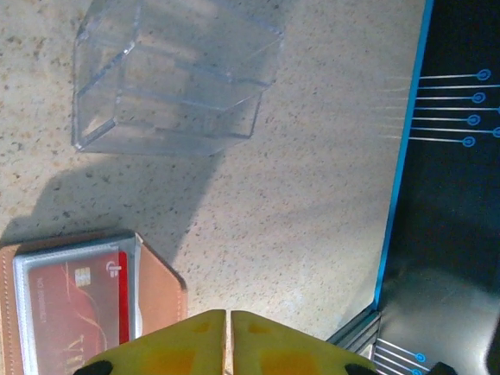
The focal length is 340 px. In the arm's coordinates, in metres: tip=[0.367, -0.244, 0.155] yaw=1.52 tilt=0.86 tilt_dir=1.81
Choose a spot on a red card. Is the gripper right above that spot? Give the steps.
Red card: at (69, 312)
Going straight down, the gripper lands at: (40, 222)
Gap right in the image ≈ 0.004 m
Gap up in the image ≈ -0.054 m
Image right, in the arm's axes = (cos(yaw), sin(yaw)) = (cos(1.52), sin(1.52)) = (0.051, 0.999)
Image up, in the arm's axes = (-sin(yaw), cos(yaw)) = (-0.999, 0.051)
Move = gap right × image right + gap up × image up = 0.004 × (0.051, 0.999) + (-0.054) × (-0.999, 0.051) = (0.054, 0.001) m
New position = tip + move = (0.367, -0.244) + (0.054, 0.001) = (0.421, -0.243) m
Distance to move = √(0.054² + 0.001²) = 0.054 m
Lined up (within 0.02 m)? 0.054 ≥ 0.02, so no
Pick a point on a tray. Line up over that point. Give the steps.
Tray: at (172, 75)
Going straight down, the gripper lands at: (40, 222)
Gap right in the image ≈ 0.094 m
Gap up in the image ≈ 0.085 m
Image right, in the arm's axes = (cos(yaw), sin(yaw)) = (cos(1.52), sin(1.52)) = (0.051, 0.999)
Image up, in the arm's axes = (-sin(yaw), cos(yaw)) = (-0.999, 0.051)
Move = gap right × image right + gap up × image up = 0.094 × (0.051, 0.999) + 0.085 × (-0.999, 0.051) = (-0.080, 0.098) m
New position = tip + move = (0.367, -0.244) + (-0.080, 0.098) = (0.287, -0.146) m
Distance to move = √((-0.080)² + 0.098²) = 0.127 m
Lined up before moving (within 0.02 m)? 0.127 ≥ 0.02, so no
